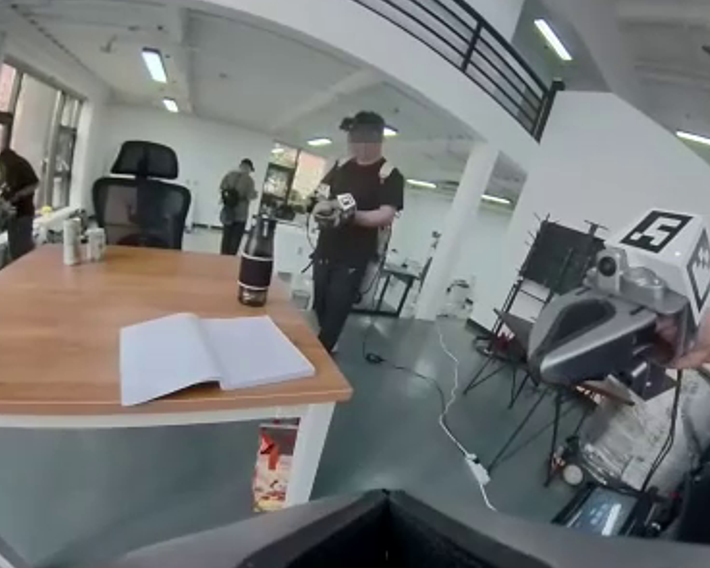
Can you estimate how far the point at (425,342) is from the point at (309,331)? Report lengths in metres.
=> 2.473
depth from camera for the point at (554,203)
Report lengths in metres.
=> 3.244
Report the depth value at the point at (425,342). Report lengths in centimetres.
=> 302.7
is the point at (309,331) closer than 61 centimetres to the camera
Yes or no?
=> no
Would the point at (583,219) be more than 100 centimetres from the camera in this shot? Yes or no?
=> yes
